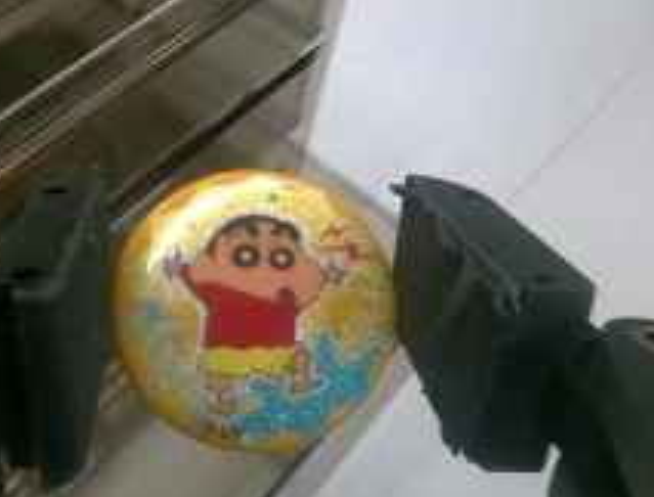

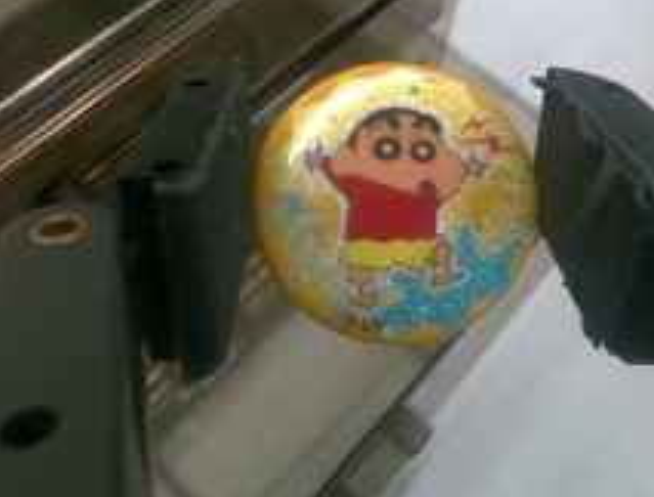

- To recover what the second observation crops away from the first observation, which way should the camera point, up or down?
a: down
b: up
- b
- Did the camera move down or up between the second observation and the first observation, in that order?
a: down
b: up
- b
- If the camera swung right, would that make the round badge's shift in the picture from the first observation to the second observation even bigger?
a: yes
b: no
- b
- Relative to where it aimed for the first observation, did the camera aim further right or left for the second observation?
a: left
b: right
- a
